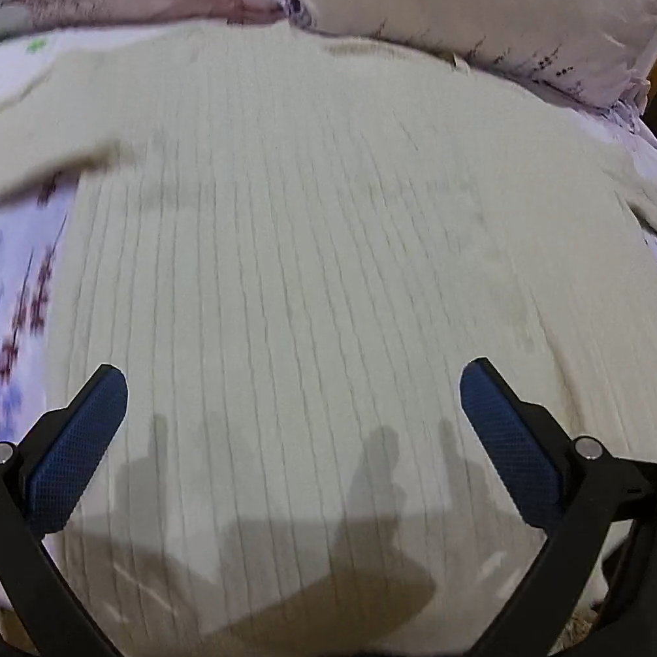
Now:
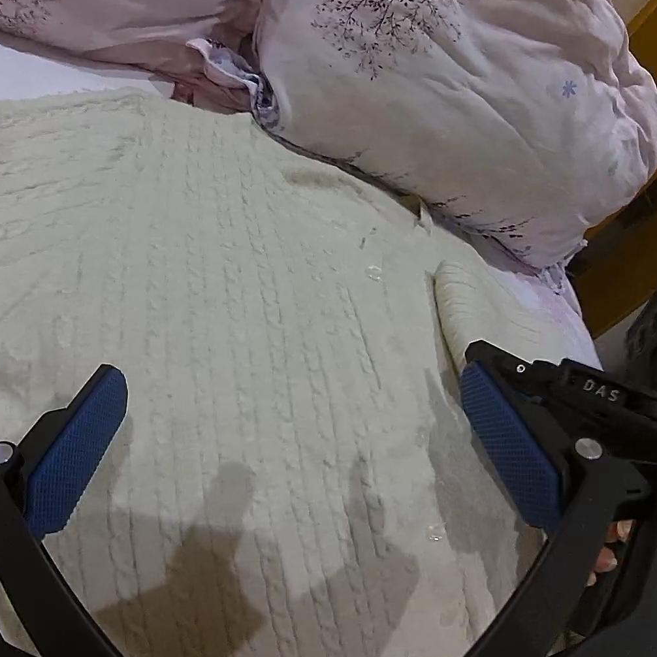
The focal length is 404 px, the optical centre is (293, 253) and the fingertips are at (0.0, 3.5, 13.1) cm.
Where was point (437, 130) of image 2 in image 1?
out of view
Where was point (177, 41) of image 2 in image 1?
out of view
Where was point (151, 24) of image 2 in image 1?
out of view
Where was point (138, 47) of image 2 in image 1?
[189, 1]
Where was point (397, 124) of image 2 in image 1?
out of view
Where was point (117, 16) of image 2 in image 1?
out of view
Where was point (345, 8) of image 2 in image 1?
out of view
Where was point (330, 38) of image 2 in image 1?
out of view
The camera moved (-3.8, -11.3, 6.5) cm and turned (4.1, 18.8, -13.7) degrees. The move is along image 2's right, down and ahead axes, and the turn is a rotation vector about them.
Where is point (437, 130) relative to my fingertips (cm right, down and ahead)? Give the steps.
In image 1: out of view, so can't triangulate
Depth ≈ 31.3 cm
Right of the camera ≈ 12.1 cm
Down from the camera ≈ -10.3 cm
From the fingertips = (right, down, depth) - fingertips = (12.1, -10.3, 31.3) - (0.0, 3.5, 13.1) = (12.1, -13.8, 18.2) cm
Between the fingers? no
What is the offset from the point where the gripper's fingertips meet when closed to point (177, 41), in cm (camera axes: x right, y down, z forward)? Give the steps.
In image 1: out of view, so can't triangulate
Depth ≈ 26.9 cm
Right of the camera ≈ -8.8 cm
Down from the camera ≈ -16.2 cm
From the fingertips = (right, down, depth) - fingertips = (-8.8, -16.2, 26.9) - (0.0, 3.5, 13.1) = (-8.8, -19.7, 13.8) cm
Between the fingers? no
